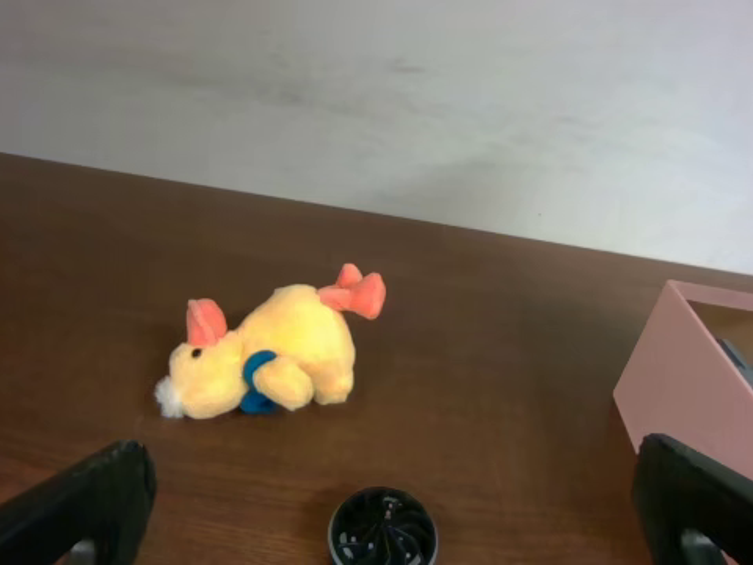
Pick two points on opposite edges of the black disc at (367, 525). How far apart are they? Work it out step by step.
True span ~ 4.8 cm
Edge pixels: (330, 525), (433, 525)
Apparent span = 433 - 330 = 103 px
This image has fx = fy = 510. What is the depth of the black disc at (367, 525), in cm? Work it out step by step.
Distance from the camera = focal length * true span / apparent span = 510 * 4.8 / 103 = 23.8 cm
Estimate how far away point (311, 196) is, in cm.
62.7
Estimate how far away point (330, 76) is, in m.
0.557
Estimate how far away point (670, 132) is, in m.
0.560
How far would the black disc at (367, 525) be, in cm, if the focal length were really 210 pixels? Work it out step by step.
Distance from the camera = focal length * true span / apparent span = 210 * 4.8 / 103 = 9.8 cm
